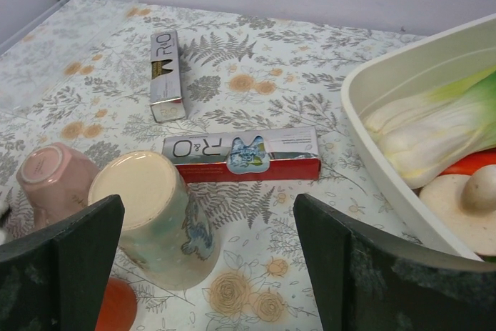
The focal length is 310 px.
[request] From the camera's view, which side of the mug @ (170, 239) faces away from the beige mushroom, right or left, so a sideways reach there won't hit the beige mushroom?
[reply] Left
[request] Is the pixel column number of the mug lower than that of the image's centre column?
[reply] Yes
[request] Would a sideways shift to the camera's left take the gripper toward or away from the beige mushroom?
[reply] Away from
